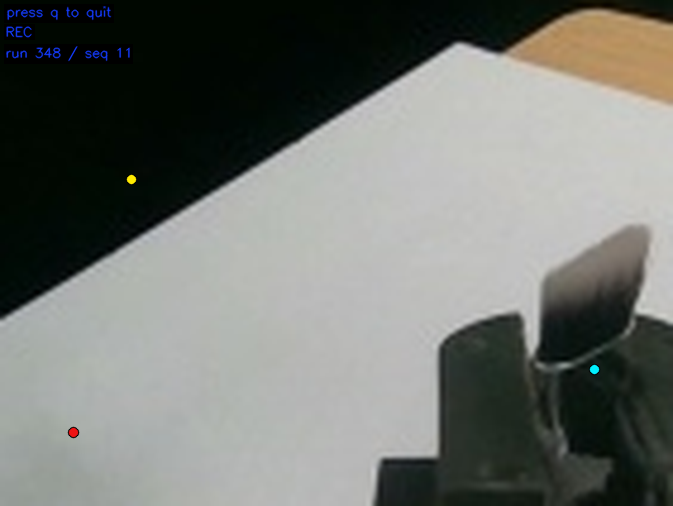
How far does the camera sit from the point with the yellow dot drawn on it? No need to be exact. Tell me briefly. Maybe 1.3 m.
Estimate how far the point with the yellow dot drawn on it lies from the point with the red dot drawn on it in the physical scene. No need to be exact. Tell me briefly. About 0.9 m, straight-line.
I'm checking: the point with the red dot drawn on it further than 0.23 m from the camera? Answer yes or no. Yes.
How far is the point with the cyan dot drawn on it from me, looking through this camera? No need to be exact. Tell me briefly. 0.1 m.
